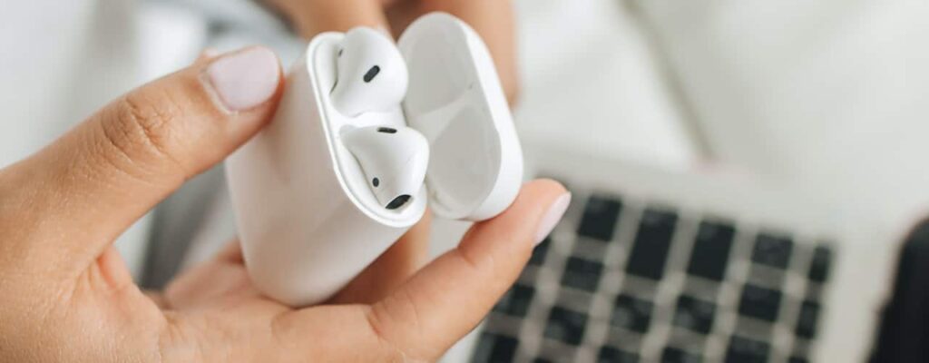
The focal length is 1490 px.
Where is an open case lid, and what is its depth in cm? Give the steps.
Position in the image: (460, 119)
Edge pixels: (434, 13), (486, 217)
Span in the image = sqrt((486 - 434)^2 + (217 - 13)^2) = 211 px
Physical span: about 4.1 cm
Distance = focal length * physical span / span in the image = 1490 * 4.1 / 211 = 29.0 cm
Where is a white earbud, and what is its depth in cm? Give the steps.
Position in the image: (369, 73)
Edge pixels: (363, 112), (374, 30)
Span in the image = sqrt((374 - 363)^2 + (112 - 30)^2) = 83 px
Physical span: about 1.6 cm
Distance = focal length * physical span / span in the image = 1490 * 1.6 / 83 = 28.7 cm
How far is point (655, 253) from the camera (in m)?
0.408
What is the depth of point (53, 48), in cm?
36.9
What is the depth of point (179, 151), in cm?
28.4
